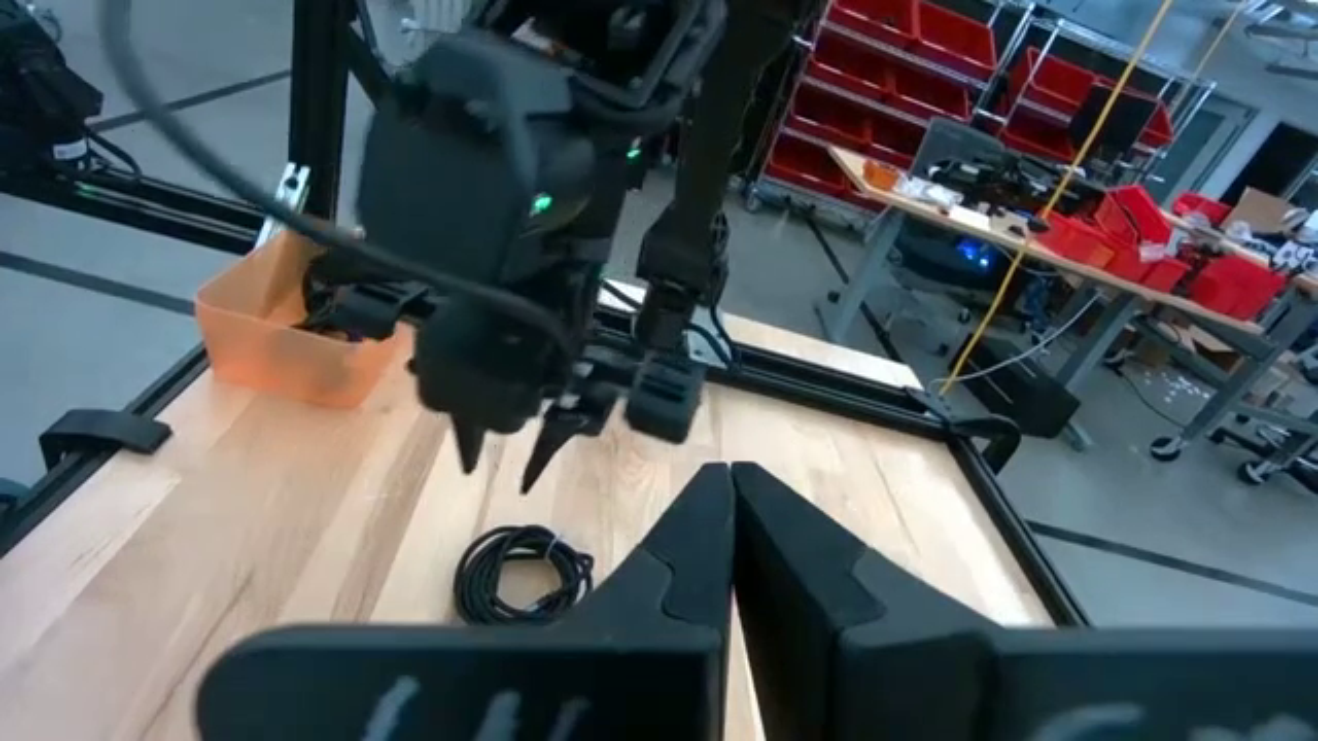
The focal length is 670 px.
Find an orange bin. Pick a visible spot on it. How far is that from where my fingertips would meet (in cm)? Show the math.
Where the fingertips would meet: at (726, 487), depth ≈ 10.9 cm
Orange bin: at (295, 363), depth ≈ 47.9 cm
Ahead = object depth - fingertip depth = 47.9 - 10.9 = 37.0 cm
Right of the fingertips ≈ -27.5 cm
Down from the fingertips ≈ -2.6 cm
Straight-line distance = √(ahead² + right² + down²) = √(37.0² + (-27.5)² + (-2.6)²) = 46.2 cm
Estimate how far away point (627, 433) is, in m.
0.595
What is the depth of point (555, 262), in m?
0.274
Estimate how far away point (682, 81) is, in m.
0.252
